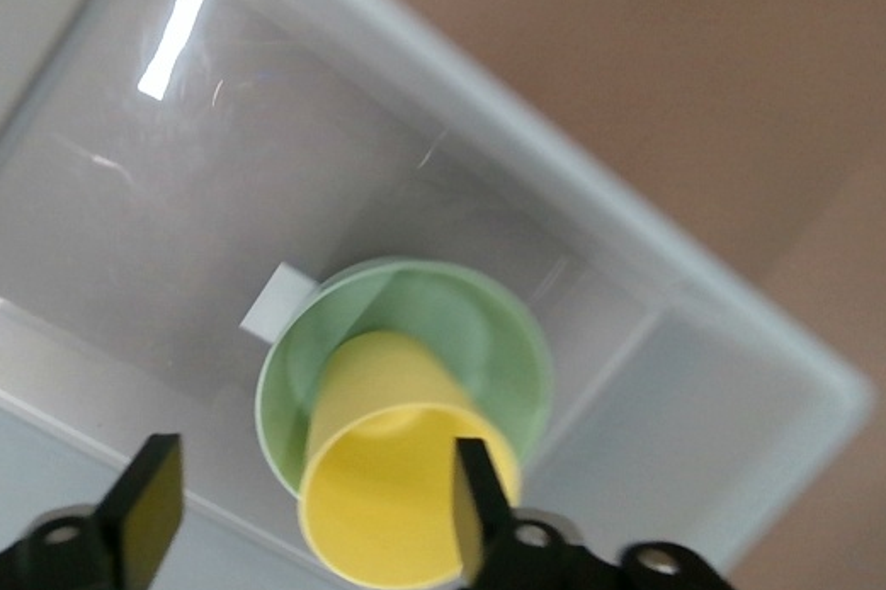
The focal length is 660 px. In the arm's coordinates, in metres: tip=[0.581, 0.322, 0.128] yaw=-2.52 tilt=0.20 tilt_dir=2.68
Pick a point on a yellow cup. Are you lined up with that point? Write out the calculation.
Yellow cup: at (408, 449)
Where the gripper would land: (307, 289)
Offset right in the image ~ 0.040 m
Offset up in the image ~ -0.067 m
Image right, in the arm's axes = (cos(yaw), sin(yaw)) = (cos(-2.52), sin(-2.52)) = (-0.813, -0.582)
Image up, in the arm's axes = (-sin(yaw), cos(yaw)) = (0.582, -0.813)
Move = offset right * image right + offset up * image up = 0.040 * (-0.813, -0.582) + (-0.067) * (0.582, -0.813) = (-0.072, 0.031) m
Goal = tip + move = (0.581, 0.322) + (-0.072, 0.031) = (0.509, 0.353) m
Length of the move = sqrt((-0.072)**2 + 0.031**2) = 0.078 m
Lined up (within 0.02 m)? 0.078 >= 0.02, so no
